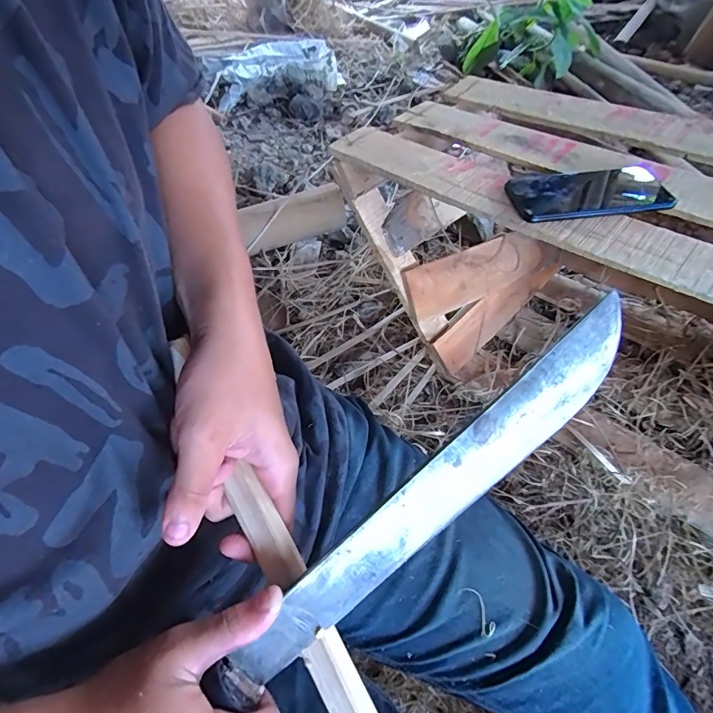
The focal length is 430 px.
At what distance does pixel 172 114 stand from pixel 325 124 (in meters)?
1.070

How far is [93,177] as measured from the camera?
0.596 ft

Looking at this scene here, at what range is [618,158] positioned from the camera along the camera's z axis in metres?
0.491

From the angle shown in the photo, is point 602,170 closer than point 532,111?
Yes

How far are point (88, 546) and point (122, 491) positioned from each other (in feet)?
0.091

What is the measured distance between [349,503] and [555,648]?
0.187 m

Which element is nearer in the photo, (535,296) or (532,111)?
(532,111)

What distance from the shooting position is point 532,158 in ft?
1.726

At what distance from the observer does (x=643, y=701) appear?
330mm

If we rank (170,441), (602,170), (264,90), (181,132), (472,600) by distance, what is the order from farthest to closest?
(264,90)
(602,170)
(472,600)
(181,132)
(170,441)

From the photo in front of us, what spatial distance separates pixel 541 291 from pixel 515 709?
24.18 inches

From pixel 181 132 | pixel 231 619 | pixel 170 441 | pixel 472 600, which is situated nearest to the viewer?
pixel 231 619

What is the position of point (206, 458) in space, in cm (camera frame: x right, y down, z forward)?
(-7.4, 5.0, 21.0)

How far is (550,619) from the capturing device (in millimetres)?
331

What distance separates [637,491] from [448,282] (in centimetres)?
37.3

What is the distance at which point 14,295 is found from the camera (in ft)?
0.533

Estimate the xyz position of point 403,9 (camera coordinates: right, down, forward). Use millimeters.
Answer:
(190, -1414, 1751)

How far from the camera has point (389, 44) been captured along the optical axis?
5.059 ft

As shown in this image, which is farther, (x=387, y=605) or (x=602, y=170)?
(x=602, y=170)

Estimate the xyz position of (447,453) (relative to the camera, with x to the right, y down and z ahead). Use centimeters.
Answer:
(4.6, 5.0, 22.0)

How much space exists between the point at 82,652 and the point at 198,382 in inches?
5.99

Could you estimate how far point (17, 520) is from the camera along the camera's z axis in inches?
7.60

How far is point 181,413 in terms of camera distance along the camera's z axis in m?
0.215
